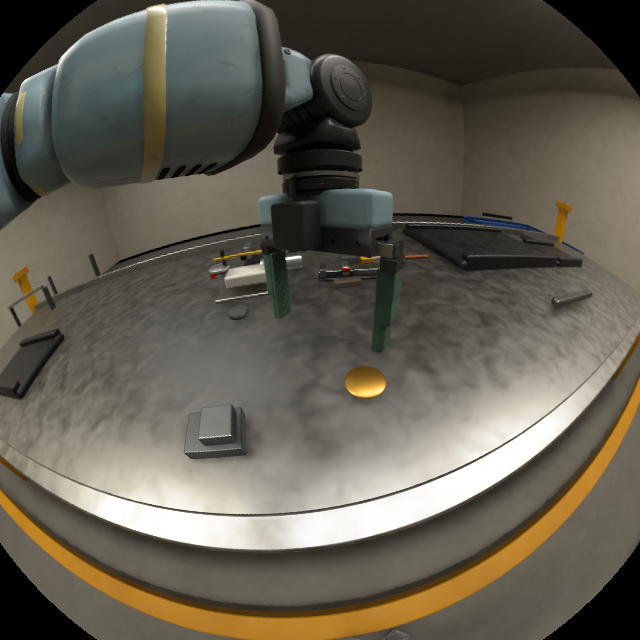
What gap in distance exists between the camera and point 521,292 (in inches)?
25.30

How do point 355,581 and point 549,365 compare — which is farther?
point 355,581

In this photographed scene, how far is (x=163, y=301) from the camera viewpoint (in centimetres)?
75.5

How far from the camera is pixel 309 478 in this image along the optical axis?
10.79 inches

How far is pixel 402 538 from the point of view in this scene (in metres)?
0.670

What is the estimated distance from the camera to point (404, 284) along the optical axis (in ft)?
2.347

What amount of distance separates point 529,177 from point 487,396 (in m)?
7.051

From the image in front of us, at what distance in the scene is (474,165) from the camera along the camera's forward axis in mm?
5285

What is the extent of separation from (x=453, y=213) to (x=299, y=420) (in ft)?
29.083

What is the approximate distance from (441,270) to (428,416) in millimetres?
643

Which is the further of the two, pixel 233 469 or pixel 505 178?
pixel 505 178

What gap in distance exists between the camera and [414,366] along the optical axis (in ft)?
1.418

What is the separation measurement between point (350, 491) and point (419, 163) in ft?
26.371

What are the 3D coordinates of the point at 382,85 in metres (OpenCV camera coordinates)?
(1.794, -6.732, 4.161)

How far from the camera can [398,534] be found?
0.691 meters

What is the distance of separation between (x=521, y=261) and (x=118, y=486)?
4.970 ft

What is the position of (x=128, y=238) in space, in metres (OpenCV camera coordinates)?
(-6.166, -2.624, 5.479)

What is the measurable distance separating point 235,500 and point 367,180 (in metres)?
7.280

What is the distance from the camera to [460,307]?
589 mm

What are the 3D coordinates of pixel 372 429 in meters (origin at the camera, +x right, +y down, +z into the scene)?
(0.082, 0.170, 0.333)

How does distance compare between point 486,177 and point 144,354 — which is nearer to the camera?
point 144,354

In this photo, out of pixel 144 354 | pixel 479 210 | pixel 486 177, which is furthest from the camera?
pixel 479 210

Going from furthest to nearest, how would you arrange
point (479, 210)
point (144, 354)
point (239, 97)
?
point (479, 210), point (144, 354), point (239, 97)
